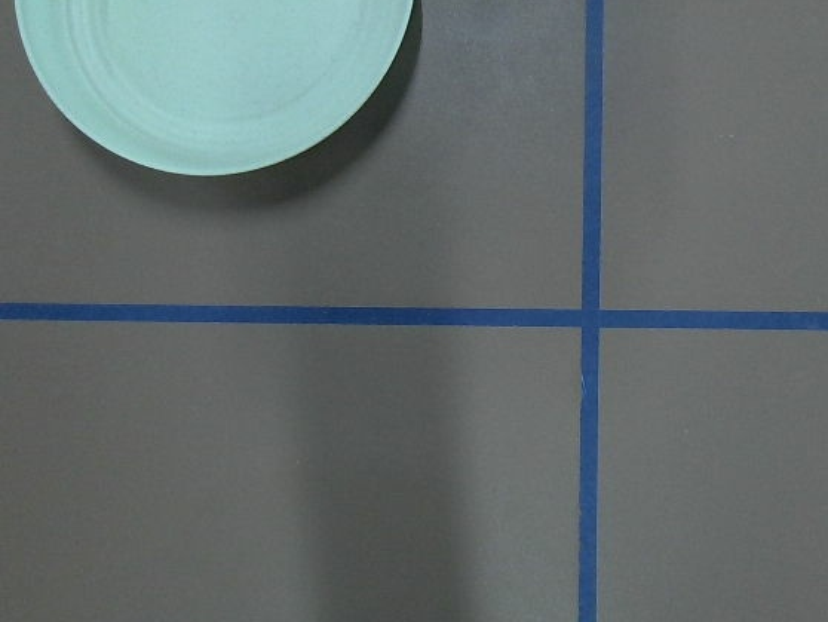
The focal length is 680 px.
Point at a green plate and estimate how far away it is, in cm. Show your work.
Position in the image: (202, 60)
Opposite edges: (30, 60), (392, 60)
Size in the image = 392 − 30 = 362 px
Real size ≈ 20.4 cm
Depth = focal length × real size / size in the image = 680 × 20.4 / 362 = 38.3 cm
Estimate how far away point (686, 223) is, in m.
0.39
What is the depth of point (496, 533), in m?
0.39
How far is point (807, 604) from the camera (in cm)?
38.2
